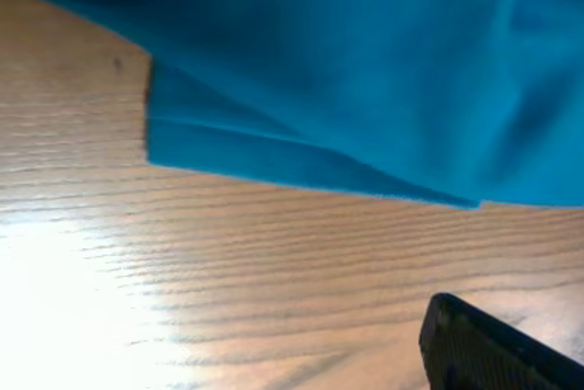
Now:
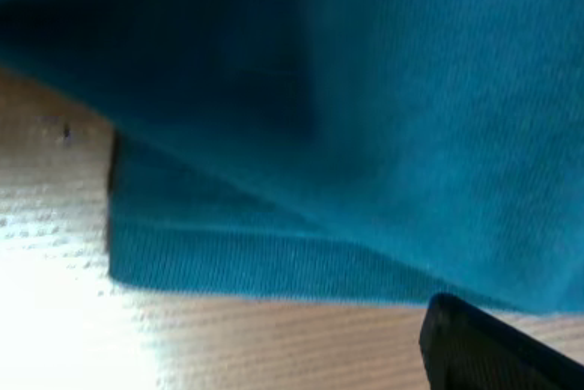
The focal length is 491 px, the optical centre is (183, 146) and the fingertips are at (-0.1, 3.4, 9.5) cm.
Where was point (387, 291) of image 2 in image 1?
[347, 183]
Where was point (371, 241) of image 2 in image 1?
[330, 141]
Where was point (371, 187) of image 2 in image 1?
[320, 96]
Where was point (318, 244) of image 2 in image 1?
[294, 145]
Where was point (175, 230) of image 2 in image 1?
[191, 128]
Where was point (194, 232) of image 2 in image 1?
[207, 129]
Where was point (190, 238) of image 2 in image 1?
[204, 133]
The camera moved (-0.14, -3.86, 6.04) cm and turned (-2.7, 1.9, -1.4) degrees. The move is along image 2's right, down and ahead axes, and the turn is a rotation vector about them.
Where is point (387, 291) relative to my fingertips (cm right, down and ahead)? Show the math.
Match in image 1: (347, 183)
Lens distortion: small
Corrected for the turn = (347, 183) rotated by (2.7, -1.9, 1.4) degrees = (328, 163)
Shift in y = 163 - 291 = -128 px
Pixels from centre = 163 - 146 = 17 px
Depth = (focal length · move down - pixels from centre · move ahead) / shift = (491 · (-3.86) - 17 · 6.04) / (-128) = (-1895.26 - 102.68) / (-128) = -1997.94 / (-128) = 15.6 cm
Right of the camera = (x - centre x) · depth / focal length = (387 - 183) · 15.6 / 491 = 6.5 cm
Down from the camera = (y - centre y) · depth / focal length = (291 - 146) · 15.6 / 491 = 4.6 cm
From the fingertips = (right, down, depth) - fingertips = (6.5, 4.6, 15.6) - (-0.1, 3.4, 9.5) = (6.6, 1.2, 6.1) cm
If I closed now, would that point be between the fingertips? no
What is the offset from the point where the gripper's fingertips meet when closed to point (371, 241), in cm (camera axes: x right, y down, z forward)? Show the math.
Match in image 1: (330, 141)
Lens distortion: small
Corrected for the turn = (330, 141) rotated by (2.7, -1.9, 1.4) degrees = (313, 121)
Shift in y = 121 - 241 = -120 px
Pixels from centre = 121 - 146 = -25 px
Depth = (focal length · move down - pixels from centre · move ahead) / shift = (491 · (-3.86) - (-25) · 6.04) / (-120) = (-1895.26 - (-151)) / (-120) = -1744.26 / (-120) = 14.5 cm
Right of the camera = (x - centre x) · depth / focal length = (371 - 183) · 14.5 / 491 = 5.6 cm
Down from the camera = (y - centre y) · depth / focal length = (241 - 146) · 14.5 / 491 = 2.8 cm
From the fingertips = (right, down, depth) - fingertips = (5.6, 2.8, 14.5) - (-0.1, 3.4, 9.5) = (5.7, -0.6, 5.0) cm
If I closed now, would that point be between the fingertips? no
